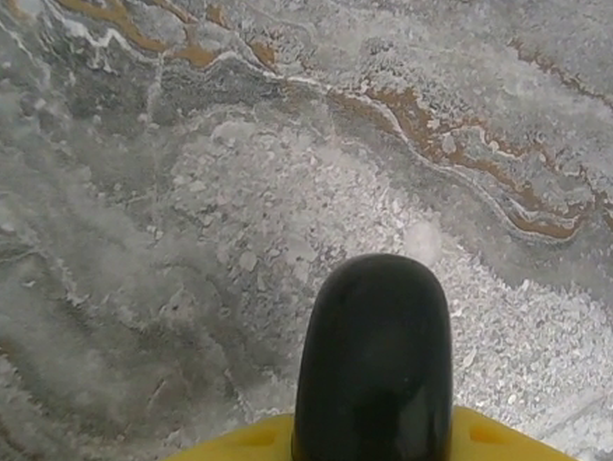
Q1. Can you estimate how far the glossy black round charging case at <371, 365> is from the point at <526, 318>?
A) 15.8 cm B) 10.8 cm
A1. B) 10.8 cm

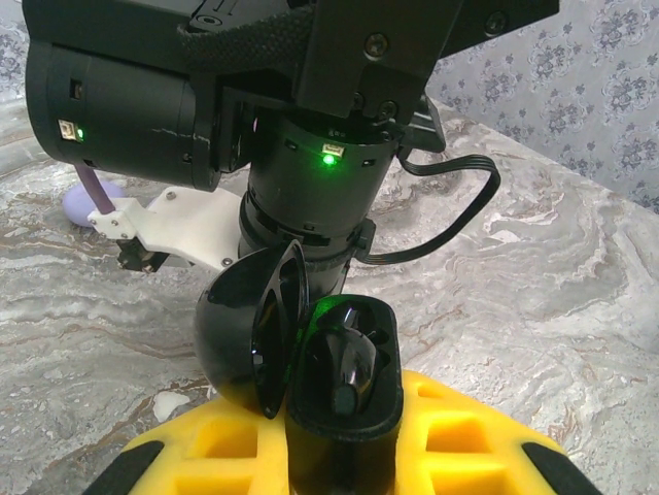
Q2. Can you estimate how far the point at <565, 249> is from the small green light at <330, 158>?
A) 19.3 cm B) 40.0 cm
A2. B) 40.0 cm

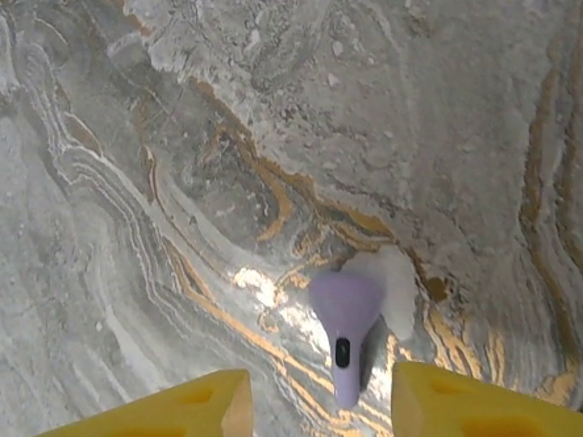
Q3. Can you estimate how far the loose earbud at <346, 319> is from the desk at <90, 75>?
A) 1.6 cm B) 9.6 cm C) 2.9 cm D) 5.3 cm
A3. B) 9.6 cm

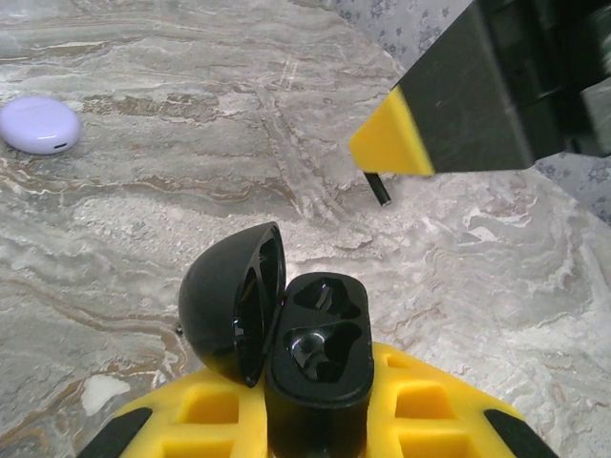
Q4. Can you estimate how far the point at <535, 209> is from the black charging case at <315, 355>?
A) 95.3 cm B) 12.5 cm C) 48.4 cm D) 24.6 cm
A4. C) 48.4 cm

